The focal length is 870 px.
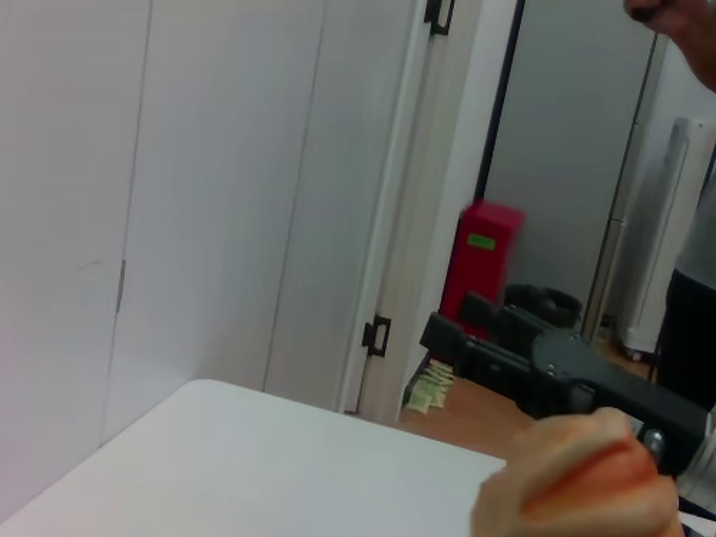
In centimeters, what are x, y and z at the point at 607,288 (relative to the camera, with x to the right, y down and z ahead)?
(71.5, 5.7, 248.1)

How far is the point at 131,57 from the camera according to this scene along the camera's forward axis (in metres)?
0.559

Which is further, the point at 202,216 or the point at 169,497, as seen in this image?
the point at 202,216

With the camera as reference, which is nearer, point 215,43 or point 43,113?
point 43,113

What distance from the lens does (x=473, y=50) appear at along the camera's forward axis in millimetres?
1522

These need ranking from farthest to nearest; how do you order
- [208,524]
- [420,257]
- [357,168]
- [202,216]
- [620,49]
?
[620,49]
[420,257]
[357,168]
[202,216]
[208,524]

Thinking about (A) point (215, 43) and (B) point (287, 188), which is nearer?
(A) point (215, 43)

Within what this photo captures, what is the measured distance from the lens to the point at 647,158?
2424mm

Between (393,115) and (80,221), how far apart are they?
33.10 inches

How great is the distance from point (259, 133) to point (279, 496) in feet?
1.138

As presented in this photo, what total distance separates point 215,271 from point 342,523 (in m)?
0.272

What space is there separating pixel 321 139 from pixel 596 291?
163.2 cm

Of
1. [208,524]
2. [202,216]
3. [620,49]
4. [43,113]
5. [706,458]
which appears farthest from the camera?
[620,49]

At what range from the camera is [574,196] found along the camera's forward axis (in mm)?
2423

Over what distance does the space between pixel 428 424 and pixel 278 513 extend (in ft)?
4.063

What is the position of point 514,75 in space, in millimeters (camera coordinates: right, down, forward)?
(427, -527, 2367)

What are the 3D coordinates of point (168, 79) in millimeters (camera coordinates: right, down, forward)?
(-132, -132, 614)

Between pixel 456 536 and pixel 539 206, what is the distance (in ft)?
6.257

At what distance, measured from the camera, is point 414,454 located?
72.7cm

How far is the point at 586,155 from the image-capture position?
2.393 meters

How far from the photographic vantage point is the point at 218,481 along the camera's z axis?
63.6cm

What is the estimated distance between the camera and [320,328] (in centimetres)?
121.2

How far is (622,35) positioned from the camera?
2.312 metres
